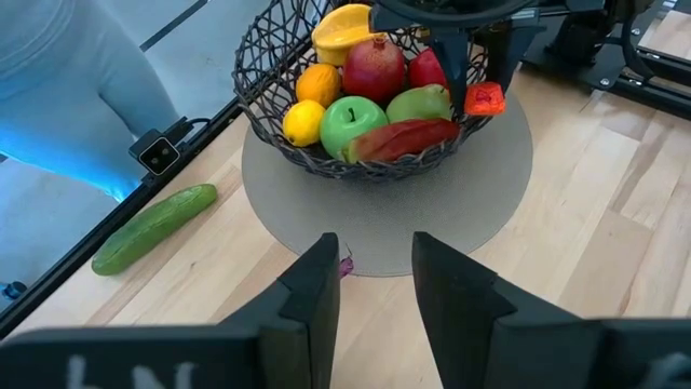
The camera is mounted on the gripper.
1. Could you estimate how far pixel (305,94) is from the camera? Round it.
18 inches
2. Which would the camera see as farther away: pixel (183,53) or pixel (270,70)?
pixel (183,53)
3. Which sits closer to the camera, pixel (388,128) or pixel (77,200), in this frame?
pixel (388,128)
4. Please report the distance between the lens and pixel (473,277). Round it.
3 inches
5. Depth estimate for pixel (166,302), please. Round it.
16 inches
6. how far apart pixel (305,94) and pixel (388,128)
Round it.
6 inches
